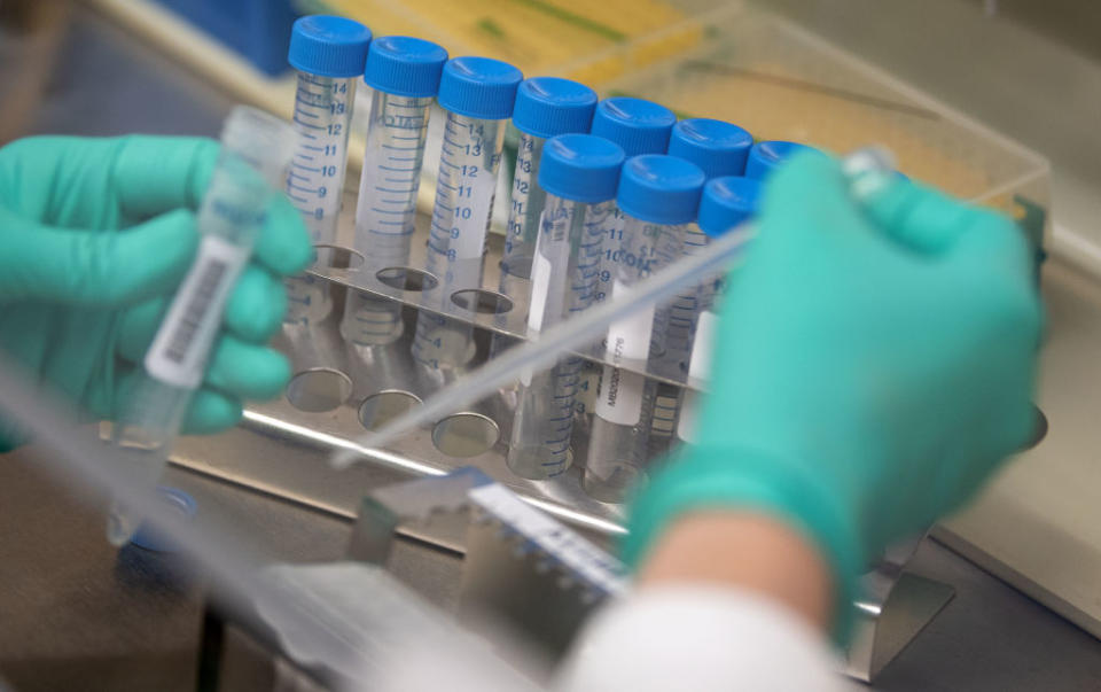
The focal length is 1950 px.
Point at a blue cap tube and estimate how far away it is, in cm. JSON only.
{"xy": [528, 196], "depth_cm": 61.8}
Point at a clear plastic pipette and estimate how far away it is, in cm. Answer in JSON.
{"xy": [600, 317], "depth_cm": 44.7}
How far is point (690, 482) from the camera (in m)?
0.371
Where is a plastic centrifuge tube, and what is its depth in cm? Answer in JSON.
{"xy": [200, 295], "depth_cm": 48.1}
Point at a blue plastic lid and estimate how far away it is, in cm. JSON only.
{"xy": [634, 124], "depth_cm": 59.5}
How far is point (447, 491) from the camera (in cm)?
47.6
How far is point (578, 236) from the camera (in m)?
0.582
